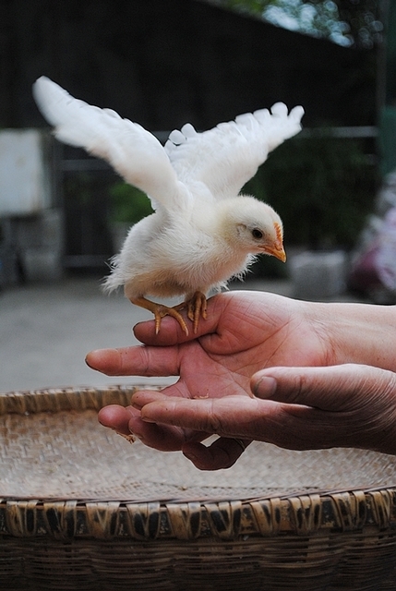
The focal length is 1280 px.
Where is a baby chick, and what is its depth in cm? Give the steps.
Pixel: (181, 197)
Opposite edges: (44, 77), (246, 269)
Size in the image = √((246 − 44)² + (269 − 77)²) = 279 px
Real size ≈ 18.0 cm
Depth = focal length × real size / size in the image = 1280 × 18.0 / 279 = 82.6 cm
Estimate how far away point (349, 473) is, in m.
0.873
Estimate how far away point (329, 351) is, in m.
0.810
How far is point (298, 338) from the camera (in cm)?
80.9
